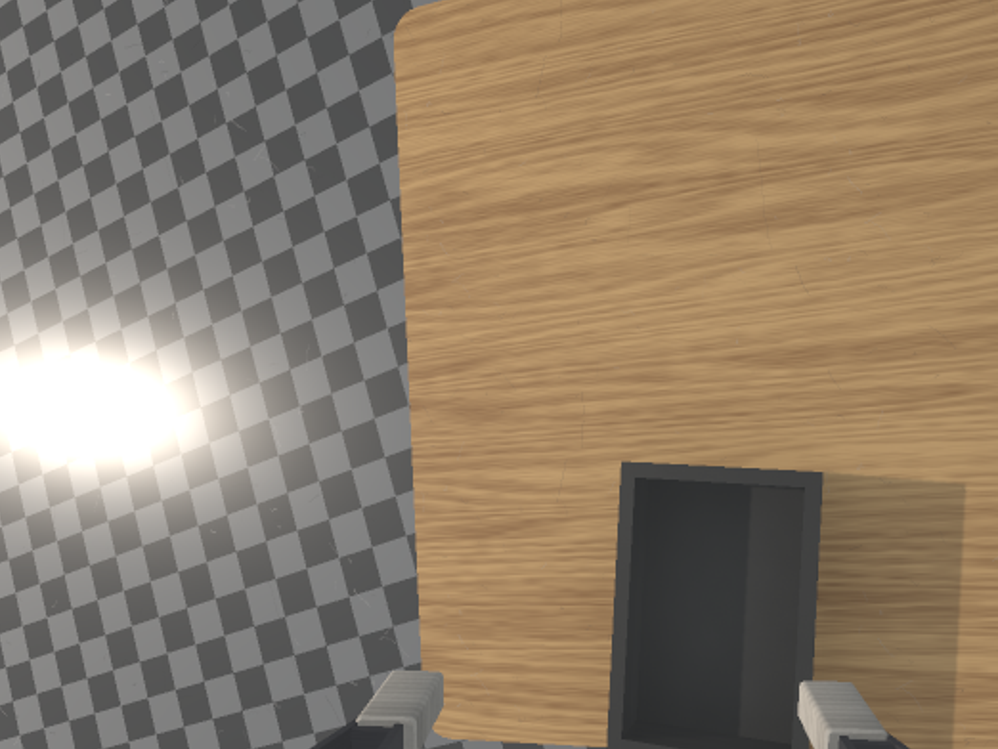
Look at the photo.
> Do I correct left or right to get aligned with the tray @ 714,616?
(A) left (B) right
B
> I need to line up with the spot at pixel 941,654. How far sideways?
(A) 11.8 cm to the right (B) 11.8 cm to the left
A
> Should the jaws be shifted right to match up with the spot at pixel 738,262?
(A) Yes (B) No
A
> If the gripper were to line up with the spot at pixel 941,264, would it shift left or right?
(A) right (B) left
A
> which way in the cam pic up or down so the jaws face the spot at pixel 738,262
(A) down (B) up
B
